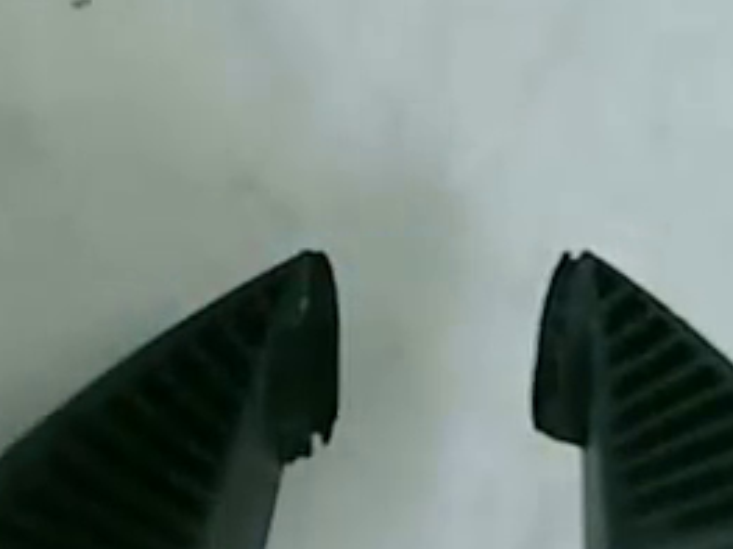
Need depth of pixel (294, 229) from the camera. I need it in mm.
160 mm

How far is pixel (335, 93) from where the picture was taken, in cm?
16.0 cm

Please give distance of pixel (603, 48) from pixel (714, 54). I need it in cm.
1.7 cm

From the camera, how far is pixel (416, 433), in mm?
166 mm

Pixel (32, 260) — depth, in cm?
15.4 cm

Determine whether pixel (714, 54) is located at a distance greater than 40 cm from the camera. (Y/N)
N

